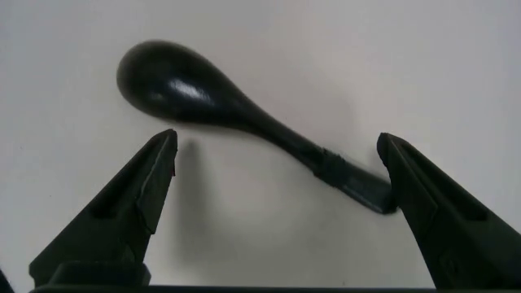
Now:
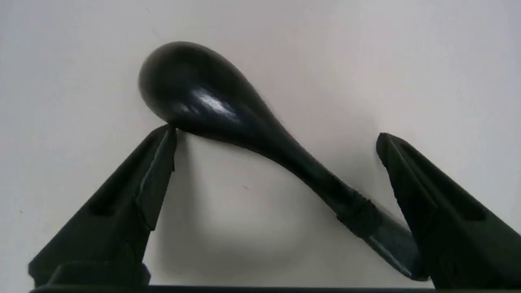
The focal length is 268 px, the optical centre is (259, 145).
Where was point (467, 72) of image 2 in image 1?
[406, 35]
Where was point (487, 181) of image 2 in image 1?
[421, 123]
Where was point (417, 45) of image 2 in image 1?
[363, 12]
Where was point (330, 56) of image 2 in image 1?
[288, 18]
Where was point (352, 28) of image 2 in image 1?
out of view
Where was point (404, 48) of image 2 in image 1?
[352, 13]
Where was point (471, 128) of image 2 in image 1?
[409, 80]
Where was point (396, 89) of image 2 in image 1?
[345, 47]
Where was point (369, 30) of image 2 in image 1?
out of view
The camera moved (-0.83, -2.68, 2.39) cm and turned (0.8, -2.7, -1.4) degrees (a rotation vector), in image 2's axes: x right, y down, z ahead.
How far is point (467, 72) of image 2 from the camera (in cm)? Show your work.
Same point in image 1: (406, 35)
Lens distortion: small
With the camera's turn undone = (406, 35) rotated by (-0.8, 2.7, 1.4) degrees = (425, 40)
Shift in x = 425 - 467 = -42 px
Pixels from centre = 425 - 259 = 166 px
Depth = (focal length * move right - pixels from centre * move ahead) / shift = (268 * (-0.83) - 166 * 2.39) / (-42) = (-222.44 - 396.74) / (-42) = -619.18 / (-42) = 14.7 cm
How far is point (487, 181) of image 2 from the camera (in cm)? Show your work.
Same point in image 1: (421, 123)
Lens distortion: small
With the camera's turn undone = (421, 123) rotated by (-0.8, 2.7, 1.4) degrees = (439, 130)
Shift in y = 130 - 181 = -51 px
Pixels from centre = 130 - 145 = -15 px
Depth = (focal length * move down - pixels from centre * move ahead) / shift = (268 * (-2.68) - (-15) * 2.39) / (-51) = (-718.24 - (-35.85)) / (-51) = -682.39 / (-51) = 13.4 cm
